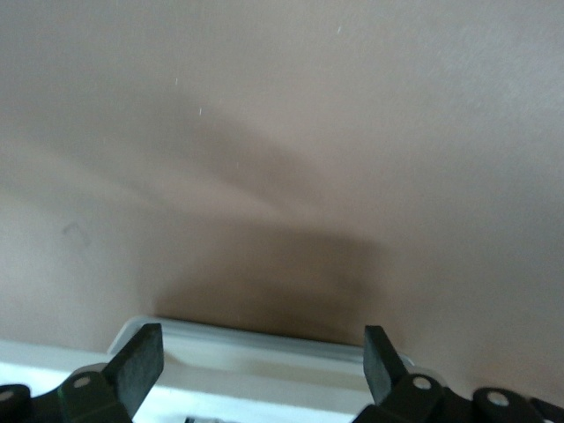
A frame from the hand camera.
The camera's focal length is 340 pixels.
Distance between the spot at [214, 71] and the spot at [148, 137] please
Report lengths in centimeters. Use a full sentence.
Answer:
The real-world distance between the spot at [214, 71] and the spot at [148, 137] is approximately 7.4 centimeters.
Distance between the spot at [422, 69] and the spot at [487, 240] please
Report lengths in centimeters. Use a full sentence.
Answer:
The real-world distance between the spot at [422, 69] and the spot at [487, 240] is approximately 14.5 centimeters.
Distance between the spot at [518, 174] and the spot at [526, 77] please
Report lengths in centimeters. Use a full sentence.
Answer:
The real-world distance between the spot at [518, 174] and the spot at [526, 77] is approximately 6.7 centimeters.
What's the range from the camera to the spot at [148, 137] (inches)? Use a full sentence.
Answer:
The estimated depth of the spot at [148, 137] from the camera is 10.3 inches.
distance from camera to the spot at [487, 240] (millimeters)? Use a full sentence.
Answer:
From the lens, the spot at [487, 240] is about 271 millimeters away.
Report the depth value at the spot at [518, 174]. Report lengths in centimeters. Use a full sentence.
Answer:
Along the camera's viewing axis, the spot at [518, 174] is 24.5 centimeters out.
